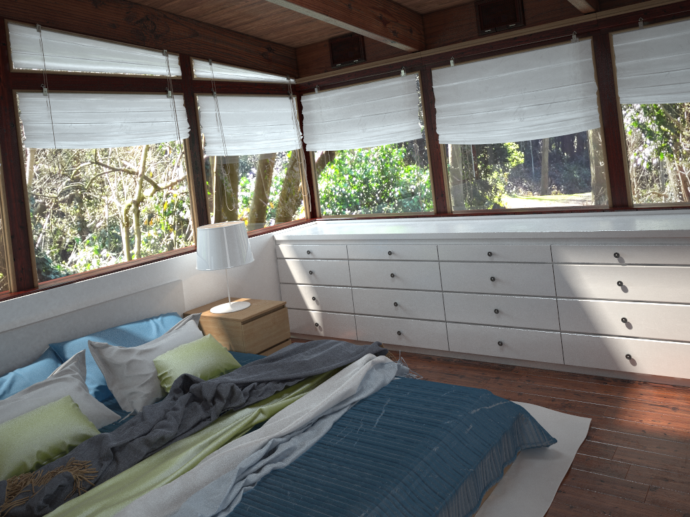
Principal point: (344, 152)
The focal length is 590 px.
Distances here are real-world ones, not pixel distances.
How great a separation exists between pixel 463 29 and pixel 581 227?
1.87 metres

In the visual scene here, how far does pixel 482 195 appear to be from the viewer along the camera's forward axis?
4609 millimetres

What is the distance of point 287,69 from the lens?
5.59m

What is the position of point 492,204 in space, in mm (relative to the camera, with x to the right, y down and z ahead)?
(1148, 412, 4563)

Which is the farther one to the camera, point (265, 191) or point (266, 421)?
point (265, 191)

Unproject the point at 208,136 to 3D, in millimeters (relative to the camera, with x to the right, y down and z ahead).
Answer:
(-1075, -118, 4633)

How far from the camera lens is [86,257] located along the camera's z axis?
379cm

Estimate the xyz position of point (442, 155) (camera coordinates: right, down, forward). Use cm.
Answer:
(79, 3, 477)

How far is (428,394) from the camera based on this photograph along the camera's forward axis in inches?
111

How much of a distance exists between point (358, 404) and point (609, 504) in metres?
1.11

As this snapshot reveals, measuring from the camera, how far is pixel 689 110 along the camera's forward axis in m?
3.75

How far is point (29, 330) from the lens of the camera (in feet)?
10.8

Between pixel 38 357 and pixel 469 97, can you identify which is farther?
pixel 469 97

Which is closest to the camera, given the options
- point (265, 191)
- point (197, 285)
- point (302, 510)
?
point (302, 510)

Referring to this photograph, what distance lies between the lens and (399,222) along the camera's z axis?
4863 millimetres

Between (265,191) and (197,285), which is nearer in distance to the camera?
(197,285)

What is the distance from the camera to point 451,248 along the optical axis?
3998 millimetres

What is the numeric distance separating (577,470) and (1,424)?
2532 mm

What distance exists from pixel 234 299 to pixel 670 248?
2896 millimetres

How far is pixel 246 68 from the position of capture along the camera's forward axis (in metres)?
5.08

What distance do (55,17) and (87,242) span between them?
147 cm

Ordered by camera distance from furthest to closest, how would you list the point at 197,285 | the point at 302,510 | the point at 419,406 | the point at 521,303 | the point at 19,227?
the point at 197,285 → the point at 521,303 → the point at 19,227 → the point at 419,406 → the point at 302,510

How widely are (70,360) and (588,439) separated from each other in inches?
104
